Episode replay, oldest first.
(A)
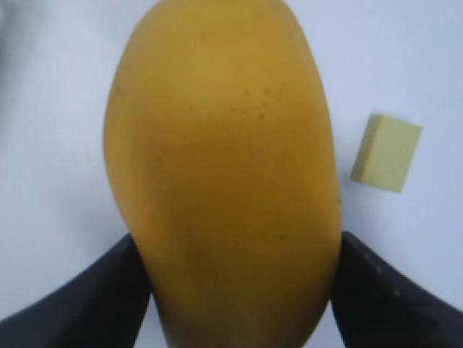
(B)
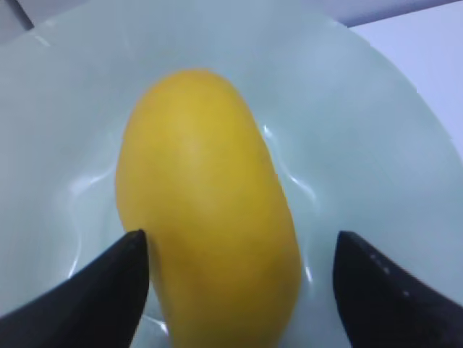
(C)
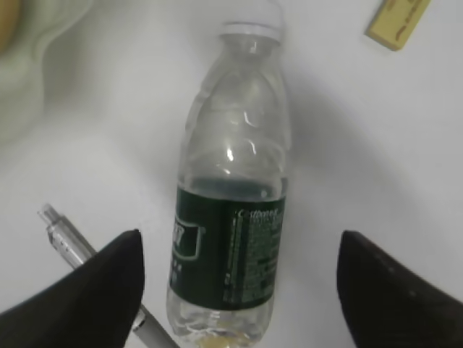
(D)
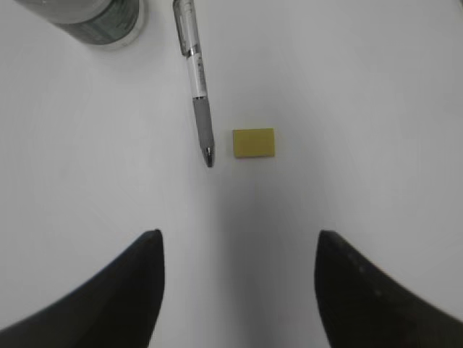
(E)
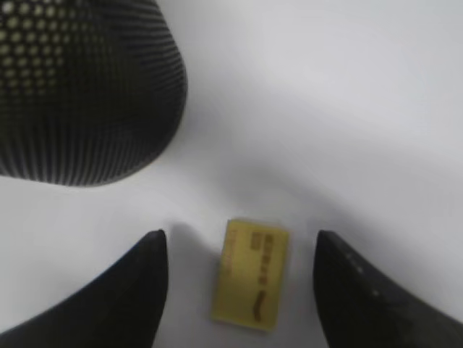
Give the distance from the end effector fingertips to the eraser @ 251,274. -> 0.3 inches
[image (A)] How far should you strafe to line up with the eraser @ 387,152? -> 2.7 inches right
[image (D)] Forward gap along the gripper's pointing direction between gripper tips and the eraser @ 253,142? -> 6.3 inches
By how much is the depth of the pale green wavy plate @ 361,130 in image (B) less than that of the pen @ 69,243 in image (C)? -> 2.6 inches
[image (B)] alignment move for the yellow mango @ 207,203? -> 0.4 inches left, 0.8 inches up
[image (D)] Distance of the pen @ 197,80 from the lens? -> 10.7 inches
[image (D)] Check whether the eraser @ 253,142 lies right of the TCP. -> yes
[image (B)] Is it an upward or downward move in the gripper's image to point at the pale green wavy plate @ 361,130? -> up
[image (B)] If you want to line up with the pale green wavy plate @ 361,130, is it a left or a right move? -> right
